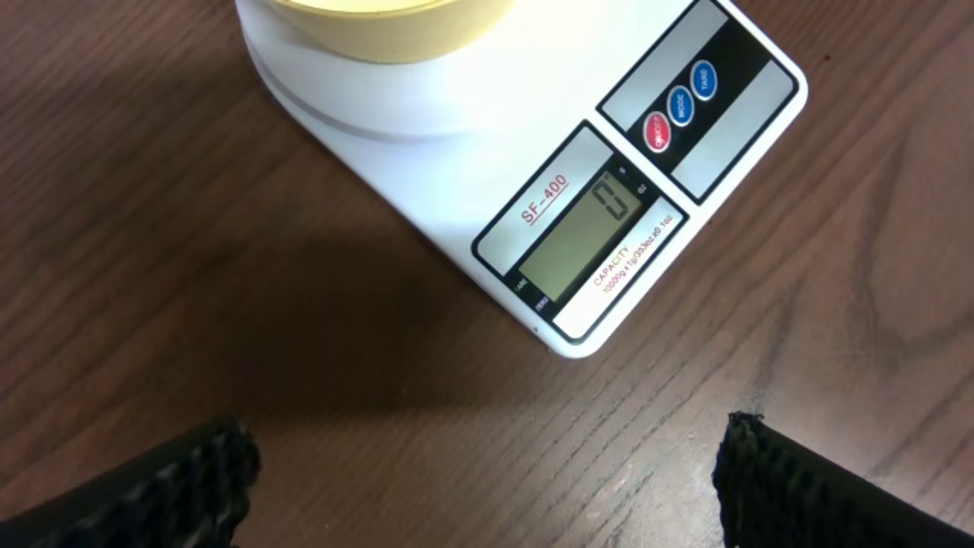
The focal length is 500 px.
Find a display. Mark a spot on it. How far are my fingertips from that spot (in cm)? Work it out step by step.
Where the fingertips would meet: at (485, 448), depth ≈ 9.5 cm
Display: at (606, 206), depth ≈ 18.8 cm
Ahead = object depth - fingertip depth = 18.8 - 9.5 = 9.3 cm
Right of the fingertips ≈ 4.5 cm
Down from the fingertips ≈ -5.9 cm
Distance = √(ahead² + right² + down²) = √(9.3² + 4.5² + (-5.9)²) = 11.9 cm
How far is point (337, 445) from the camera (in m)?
0.19
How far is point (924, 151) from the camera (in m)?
0.21
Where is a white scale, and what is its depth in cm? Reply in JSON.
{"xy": [559, 145], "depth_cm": 18.7}
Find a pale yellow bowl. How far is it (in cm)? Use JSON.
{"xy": [381, 31], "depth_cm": 13.8}
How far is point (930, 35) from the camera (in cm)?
21.6
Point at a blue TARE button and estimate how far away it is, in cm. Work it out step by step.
Location: (705, 73)
Edges: (704, 61), (704, 101)
Span in the image = 101 - 61 = 40 px
True span ≈ 1.6 cm
Depth = focal length × true span / span in the image = 500 × 1.6 / 40 = 20.0 cm
